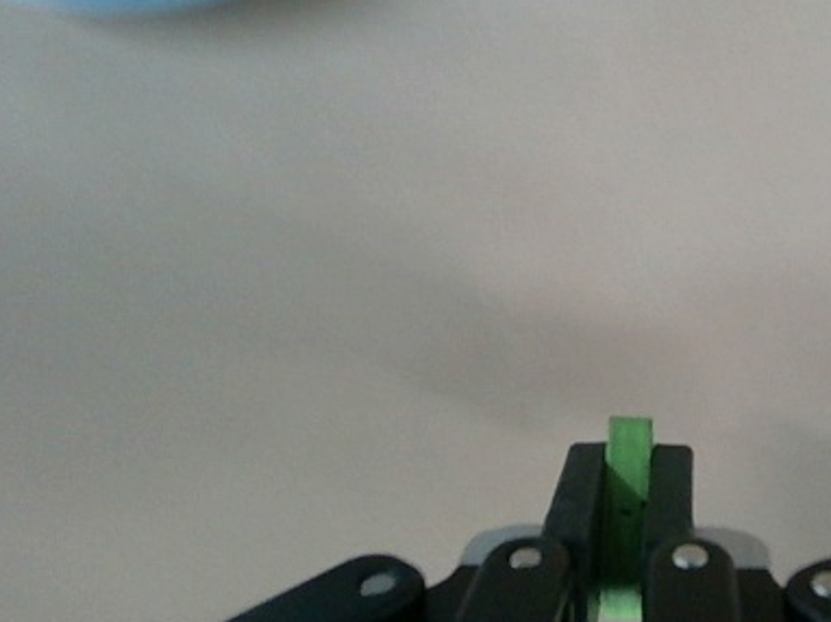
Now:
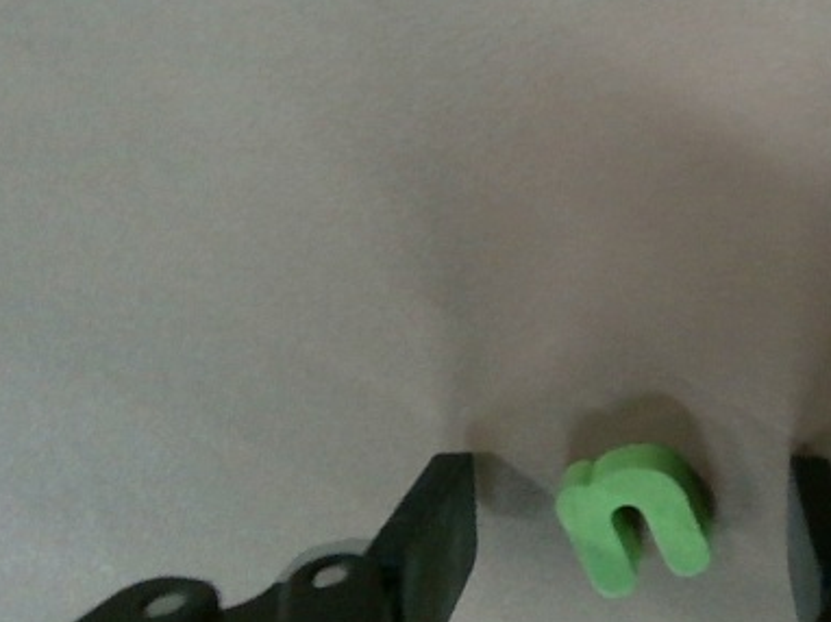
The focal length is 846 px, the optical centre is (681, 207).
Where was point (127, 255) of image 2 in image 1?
out of view
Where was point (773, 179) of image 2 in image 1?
out of view
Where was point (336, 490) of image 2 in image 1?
out of view
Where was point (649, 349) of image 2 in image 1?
out of view
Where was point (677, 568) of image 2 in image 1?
out of view
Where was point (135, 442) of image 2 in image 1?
out of view
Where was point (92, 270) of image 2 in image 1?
out of view
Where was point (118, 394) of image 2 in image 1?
out of view
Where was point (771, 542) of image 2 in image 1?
out of view
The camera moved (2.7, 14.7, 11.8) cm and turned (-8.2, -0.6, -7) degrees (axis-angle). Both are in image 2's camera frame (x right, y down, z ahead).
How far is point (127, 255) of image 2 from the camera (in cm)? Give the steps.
In image 1: out of view, so can't triangulate
Depth ~ 14.9 cm
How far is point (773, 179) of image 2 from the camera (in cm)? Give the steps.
In image 1: out of view, so can't triangulate
Depth ~ 13.8 cm
